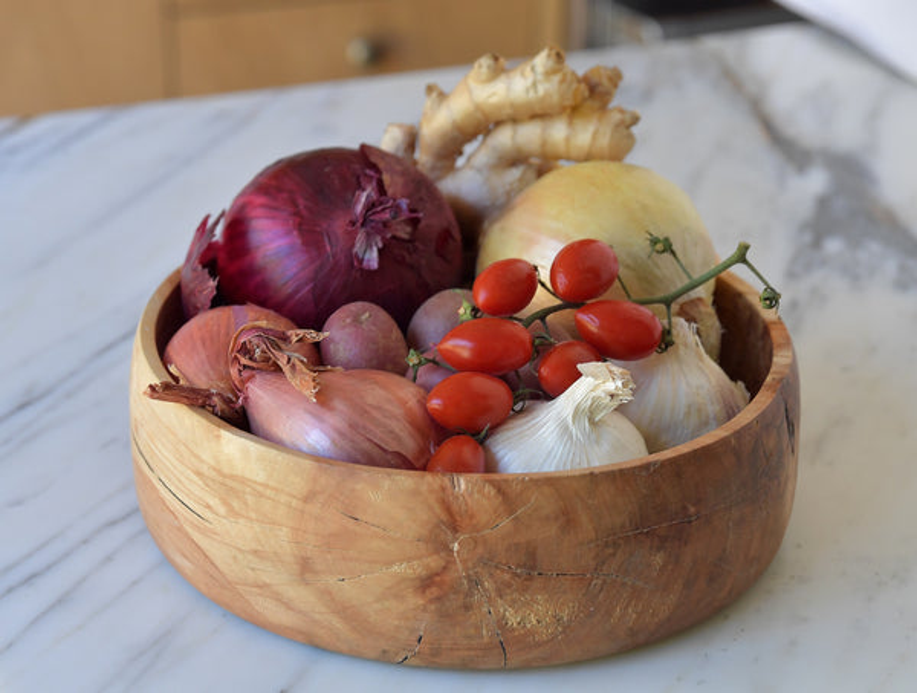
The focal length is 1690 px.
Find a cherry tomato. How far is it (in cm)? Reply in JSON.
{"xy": [486, 346], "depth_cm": 59.3}
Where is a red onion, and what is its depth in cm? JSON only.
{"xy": [332, 237], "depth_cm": 66.6}
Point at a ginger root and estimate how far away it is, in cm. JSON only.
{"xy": [512, 130], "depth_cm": 73.6}
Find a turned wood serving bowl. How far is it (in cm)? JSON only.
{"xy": [474, 525], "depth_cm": 55.5}
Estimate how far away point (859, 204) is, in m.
0.976
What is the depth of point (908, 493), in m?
0.693
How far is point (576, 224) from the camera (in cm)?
68.0
